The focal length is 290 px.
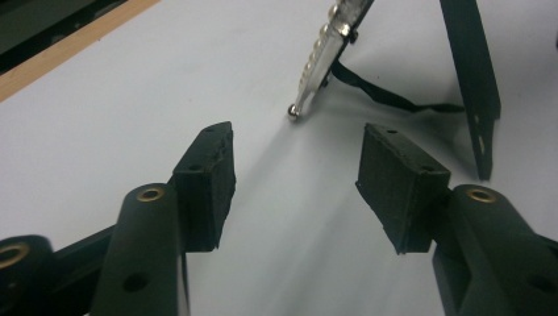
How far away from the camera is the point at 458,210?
6.8 centimetres

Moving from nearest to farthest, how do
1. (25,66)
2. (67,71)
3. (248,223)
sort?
(248,223) → (67,71) → (25,66)

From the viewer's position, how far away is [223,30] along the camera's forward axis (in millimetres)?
292

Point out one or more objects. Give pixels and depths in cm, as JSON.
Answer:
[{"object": "black strap", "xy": [387, 99], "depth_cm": 20.7}]

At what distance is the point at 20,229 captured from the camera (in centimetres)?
17.7

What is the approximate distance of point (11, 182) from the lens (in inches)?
7.93

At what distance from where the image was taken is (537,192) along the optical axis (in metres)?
0.15

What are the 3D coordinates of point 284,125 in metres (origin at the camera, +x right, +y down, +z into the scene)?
(0.004, -0.023, 0.203)

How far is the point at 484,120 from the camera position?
0.515ft

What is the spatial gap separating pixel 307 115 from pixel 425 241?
0.14m

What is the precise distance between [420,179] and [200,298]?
11.9 cm

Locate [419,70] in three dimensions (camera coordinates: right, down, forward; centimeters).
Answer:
(10.9, -6.9, 22.2)

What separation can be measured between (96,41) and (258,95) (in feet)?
0.71

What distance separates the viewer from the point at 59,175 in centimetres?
20.0

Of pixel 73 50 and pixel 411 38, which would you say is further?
pixel 73 50

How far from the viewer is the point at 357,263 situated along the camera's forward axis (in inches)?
5.59

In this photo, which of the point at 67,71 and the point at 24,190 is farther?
the point at 67,71

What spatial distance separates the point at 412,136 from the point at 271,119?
0.315 ft
